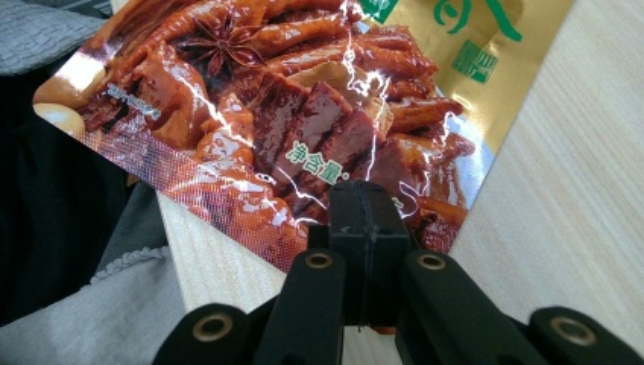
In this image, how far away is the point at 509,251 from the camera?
106mm

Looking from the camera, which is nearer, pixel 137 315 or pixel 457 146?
pixel 457 146

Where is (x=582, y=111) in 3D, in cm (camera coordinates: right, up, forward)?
(9.4, 2.5, 11.8)

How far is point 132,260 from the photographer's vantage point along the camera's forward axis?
18.5 centimetres

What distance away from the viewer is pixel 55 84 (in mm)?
133

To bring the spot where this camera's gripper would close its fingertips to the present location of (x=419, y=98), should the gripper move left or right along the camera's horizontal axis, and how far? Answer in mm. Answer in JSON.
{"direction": "right", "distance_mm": 26}

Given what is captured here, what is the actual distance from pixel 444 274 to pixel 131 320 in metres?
0.170

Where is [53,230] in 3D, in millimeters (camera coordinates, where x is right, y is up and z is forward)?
(-154, -28, 188)

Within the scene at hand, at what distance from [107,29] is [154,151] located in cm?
5.8

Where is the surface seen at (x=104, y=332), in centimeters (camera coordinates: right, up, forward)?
(-11.1, -7.7, 16.8)

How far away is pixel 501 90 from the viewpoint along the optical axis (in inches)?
4.82

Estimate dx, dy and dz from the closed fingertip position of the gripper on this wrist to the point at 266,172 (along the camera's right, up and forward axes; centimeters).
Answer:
(-2.8, 1.0, 0.1)

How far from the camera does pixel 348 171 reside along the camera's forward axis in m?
0.110

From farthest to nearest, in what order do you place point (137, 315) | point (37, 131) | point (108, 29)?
point (37, 131) > point (137, 315) > point (108, 29)

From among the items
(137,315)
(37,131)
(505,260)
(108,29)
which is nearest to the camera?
(505,260)

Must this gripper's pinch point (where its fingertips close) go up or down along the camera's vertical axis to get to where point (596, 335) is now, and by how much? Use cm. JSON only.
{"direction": "down", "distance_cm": 1.7}

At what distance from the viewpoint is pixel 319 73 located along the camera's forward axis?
11.9cm

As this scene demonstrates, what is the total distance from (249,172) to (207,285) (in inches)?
1.61

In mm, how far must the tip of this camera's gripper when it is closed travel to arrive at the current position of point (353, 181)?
7

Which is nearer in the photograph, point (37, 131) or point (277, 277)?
point (277, 277)

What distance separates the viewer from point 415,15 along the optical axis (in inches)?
4.97

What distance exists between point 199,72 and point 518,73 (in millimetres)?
120

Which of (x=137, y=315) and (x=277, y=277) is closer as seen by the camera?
(x=277, y=277)

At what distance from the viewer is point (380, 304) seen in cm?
7.8

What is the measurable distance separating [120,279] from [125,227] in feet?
0.111

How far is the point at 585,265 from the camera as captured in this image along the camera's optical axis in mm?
103

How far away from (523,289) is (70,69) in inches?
7.31
